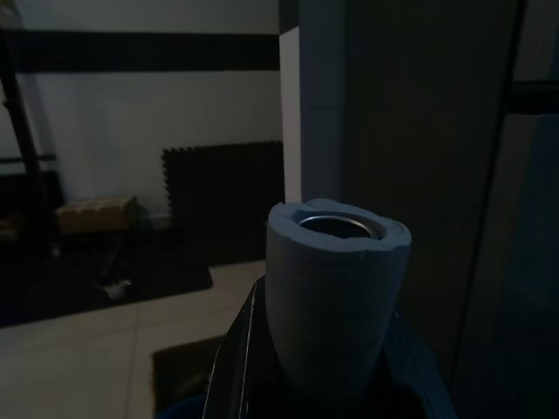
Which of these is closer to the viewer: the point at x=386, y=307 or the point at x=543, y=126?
the point at x=386, y=307
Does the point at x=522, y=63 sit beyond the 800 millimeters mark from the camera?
nope
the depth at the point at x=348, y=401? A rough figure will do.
roughly 67 millimeters
